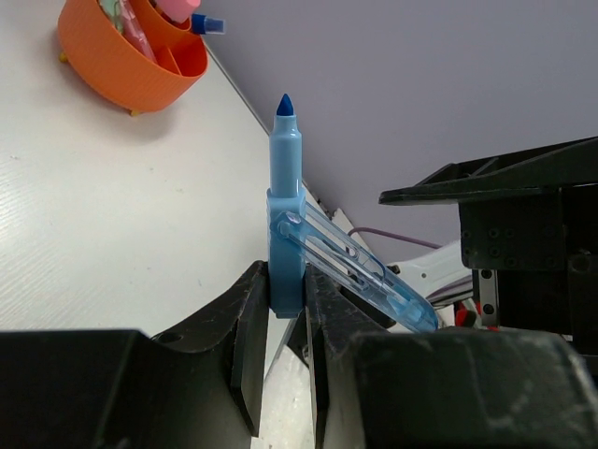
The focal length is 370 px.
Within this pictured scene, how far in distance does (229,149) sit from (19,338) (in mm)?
577

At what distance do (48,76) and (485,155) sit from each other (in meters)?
0.676

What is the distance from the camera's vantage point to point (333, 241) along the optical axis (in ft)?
0.454

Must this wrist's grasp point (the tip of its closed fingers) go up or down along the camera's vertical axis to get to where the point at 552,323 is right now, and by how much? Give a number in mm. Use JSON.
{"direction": "down", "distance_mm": 32}

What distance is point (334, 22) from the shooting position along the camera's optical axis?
63.6 centimetres

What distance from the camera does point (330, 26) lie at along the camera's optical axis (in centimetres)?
64.1

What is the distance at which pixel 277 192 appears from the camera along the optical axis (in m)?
0.123

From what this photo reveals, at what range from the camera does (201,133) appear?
547 millimetres

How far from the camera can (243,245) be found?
52.0 centimetres

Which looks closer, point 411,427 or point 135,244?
point 411,427

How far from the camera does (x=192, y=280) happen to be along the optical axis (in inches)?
16.63

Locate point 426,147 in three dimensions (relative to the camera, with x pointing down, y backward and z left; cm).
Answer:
(-15.8, -70.0, -24.0)

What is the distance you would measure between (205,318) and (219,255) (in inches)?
15.61

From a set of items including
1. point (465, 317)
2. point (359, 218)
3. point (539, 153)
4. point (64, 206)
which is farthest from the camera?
point (465, 317)

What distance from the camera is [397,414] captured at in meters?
0.030

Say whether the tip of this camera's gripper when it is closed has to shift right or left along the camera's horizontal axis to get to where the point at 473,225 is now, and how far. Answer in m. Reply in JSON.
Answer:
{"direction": "right", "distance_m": 0.101}

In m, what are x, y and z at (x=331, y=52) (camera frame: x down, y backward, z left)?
(-0.322, -0.662, -0.054)

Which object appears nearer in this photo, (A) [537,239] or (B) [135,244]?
(A) [537,239]

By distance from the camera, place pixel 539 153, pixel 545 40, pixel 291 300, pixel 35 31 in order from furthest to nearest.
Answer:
1. pixel 545 40
2. pixel 35 31
3. pixel 539 153
4. pixel 291 300

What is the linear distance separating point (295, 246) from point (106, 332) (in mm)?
94

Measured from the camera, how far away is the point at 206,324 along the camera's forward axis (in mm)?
84

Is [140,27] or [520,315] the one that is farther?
[140,27]

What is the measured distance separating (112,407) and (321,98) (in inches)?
28.83

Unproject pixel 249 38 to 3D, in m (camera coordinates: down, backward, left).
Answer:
(-0.361, -0.688, 0.098)

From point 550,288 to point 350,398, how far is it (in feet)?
0.659

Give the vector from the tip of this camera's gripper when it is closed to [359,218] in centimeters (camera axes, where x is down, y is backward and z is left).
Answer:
(-4.2, -67.2, -13.5)

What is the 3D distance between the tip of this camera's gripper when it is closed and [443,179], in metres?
0.096
